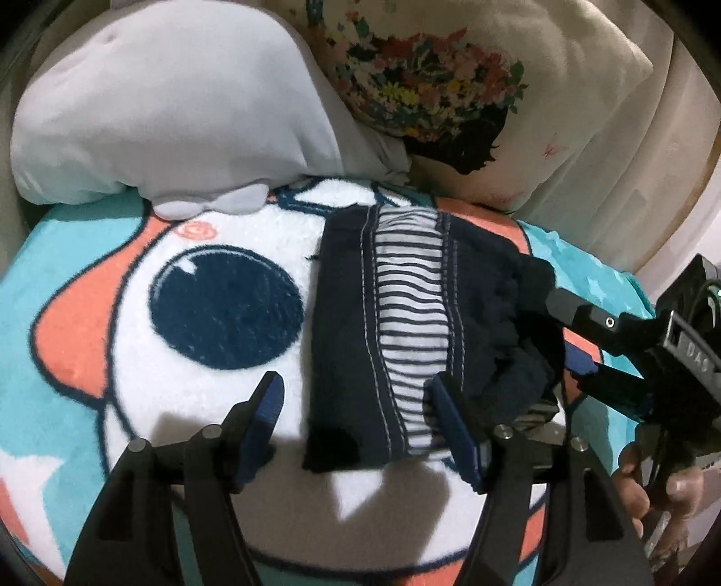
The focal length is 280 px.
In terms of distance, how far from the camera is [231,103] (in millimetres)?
138

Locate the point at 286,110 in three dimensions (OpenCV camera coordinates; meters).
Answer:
(-0.054, -0.144, 0.167)

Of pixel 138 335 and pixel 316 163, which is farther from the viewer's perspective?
pixel 316 163

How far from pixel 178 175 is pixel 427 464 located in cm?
25.8

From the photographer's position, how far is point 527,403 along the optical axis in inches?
4.09

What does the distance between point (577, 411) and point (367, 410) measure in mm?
204

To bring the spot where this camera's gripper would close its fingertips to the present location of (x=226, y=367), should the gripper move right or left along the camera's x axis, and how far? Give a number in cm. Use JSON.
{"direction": "left", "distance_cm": 7.0}

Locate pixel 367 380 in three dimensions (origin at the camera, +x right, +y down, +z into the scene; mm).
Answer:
(4, 31, 105)

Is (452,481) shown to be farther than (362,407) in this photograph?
Yes

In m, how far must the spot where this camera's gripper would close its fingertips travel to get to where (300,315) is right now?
0.056

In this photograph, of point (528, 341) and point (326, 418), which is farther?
point (528, 341)

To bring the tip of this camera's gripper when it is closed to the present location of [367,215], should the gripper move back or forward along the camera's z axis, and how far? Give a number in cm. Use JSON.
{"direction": "forward", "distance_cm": 3.3}

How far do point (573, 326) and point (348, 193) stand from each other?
8.42 inches

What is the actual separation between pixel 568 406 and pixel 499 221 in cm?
22.8

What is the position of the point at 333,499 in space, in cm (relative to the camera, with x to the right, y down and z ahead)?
(-1.2, 9.3, 10.7)

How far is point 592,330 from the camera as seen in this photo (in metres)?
0.106

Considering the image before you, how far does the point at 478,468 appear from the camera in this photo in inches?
2.50

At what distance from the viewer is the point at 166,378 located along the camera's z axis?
117mm

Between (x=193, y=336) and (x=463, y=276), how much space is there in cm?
15.4

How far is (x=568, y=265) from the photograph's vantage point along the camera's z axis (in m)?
0.310

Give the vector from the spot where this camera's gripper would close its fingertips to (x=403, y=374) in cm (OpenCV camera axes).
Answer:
(1.9, -0.5, -1.8)

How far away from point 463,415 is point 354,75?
0.246 meters

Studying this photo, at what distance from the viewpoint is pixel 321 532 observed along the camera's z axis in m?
0.096

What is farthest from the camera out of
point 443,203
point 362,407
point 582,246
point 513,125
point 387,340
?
point 582,246

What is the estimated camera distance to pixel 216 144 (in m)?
0.156

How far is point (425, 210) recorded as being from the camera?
0.163 m

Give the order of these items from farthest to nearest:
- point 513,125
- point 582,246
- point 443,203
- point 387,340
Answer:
point 582,246 > point 443,203 > point 513,125 > point 387,340
